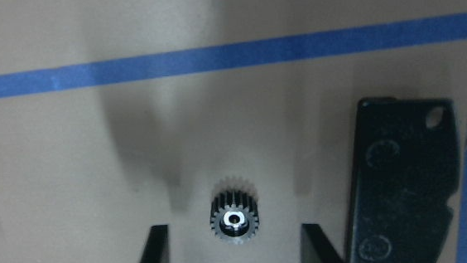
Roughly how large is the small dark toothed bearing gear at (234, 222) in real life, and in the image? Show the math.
Physical size ≈ 2.3 cm
Endpoints: (234, 190), (234, 243)
Apparent size = 243 − 190 = 53 px
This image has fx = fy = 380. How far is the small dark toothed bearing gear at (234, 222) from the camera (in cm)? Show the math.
Distance from the camera = focal length × physical size ÷ apparent size = 380 × 2.3 ÷ 53 = 16.5 cm
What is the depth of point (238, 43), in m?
0.15
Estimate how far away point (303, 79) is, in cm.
15.4
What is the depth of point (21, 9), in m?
0.15
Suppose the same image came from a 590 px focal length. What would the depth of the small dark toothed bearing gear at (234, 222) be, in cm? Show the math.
Distance from the camera = focal length × physical size ÷ apparent size = 590 × 2.3 ÷ 53 = 25.6 cm
